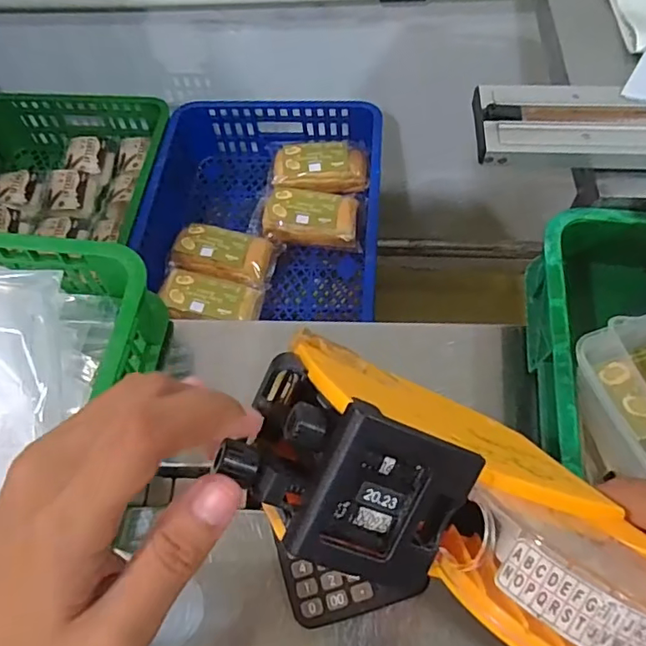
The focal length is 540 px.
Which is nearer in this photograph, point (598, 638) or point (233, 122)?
point (598, 638)

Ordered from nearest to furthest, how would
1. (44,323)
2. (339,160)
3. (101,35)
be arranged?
1. (44,323)
2. (339,160)
3. (101,35)

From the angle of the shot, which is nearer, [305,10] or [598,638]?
[598,638]

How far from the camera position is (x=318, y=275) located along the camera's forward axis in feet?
3.447

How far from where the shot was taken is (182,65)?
124.0 cm

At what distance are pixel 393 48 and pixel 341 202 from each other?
483mm

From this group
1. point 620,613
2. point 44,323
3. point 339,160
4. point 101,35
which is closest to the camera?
point 620,613

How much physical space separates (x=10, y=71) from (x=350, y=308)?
0.989 m

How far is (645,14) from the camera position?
24.85 inches

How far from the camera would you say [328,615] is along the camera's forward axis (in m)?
0.432

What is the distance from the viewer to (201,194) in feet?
3.794

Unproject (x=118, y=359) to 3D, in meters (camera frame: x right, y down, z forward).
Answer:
(-0.175, 0.031, 0.456)

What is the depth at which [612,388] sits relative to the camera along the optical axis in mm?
446

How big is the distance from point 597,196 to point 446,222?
41.26 inches

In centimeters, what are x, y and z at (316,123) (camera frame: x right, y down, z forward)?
(-1.3, -40.6, 109.2)

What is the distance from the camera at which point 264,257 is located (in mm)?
991

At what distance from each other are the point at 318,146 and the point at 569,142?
668 mm

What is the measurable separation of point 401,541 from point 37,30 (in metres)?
1.402

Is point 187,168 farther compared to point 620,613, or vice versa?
point 187,168

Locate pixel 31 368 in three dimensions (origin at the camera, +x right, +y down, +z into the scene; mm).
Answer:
(-259, 40, 475)

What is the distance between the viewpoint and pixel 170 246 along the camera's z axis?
3.389ft

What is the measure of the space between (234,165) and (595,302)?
32.74 inches

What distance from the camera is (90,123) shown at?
1.146 m
